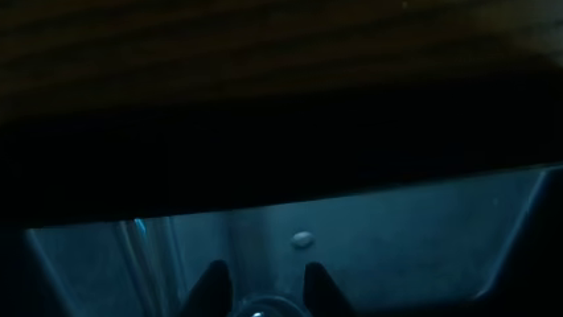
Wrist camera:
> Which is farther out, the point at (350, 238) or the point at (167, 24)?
point at (350, 238)
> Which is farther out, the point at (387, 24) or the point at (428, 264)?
point at (428, 264)
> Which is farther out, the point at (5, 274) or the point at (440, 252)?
point at (440, 252)
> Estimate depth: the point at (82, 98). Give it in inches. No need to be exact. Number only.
4
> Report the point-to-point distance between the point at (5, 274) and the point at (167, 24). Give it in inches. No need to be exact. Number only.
3
